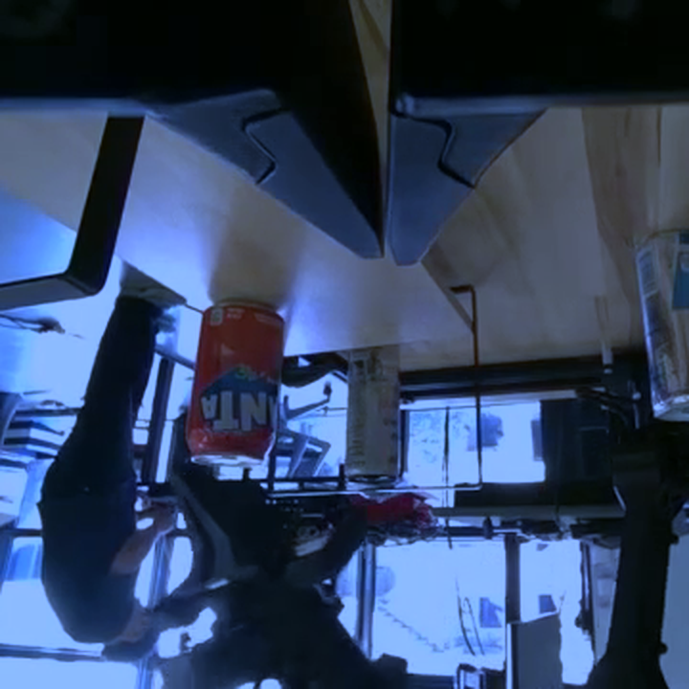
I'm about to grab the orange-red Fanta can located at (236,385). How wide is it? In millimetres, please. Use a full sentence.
From the image, the width of the orange-red Fanta can located at (236,385) is estimated at 63 millimeters.
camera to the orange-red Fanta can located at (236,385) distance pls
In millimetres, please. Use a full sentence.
The range from the camera to the orange-red Fanta can located at (236,385) is 467 millimeters.
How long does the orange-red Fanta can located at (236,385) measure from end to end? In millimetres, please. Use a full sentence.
The longest visible dimension of the orange-red Fanta can located at (236,385) is 124 millimeters.
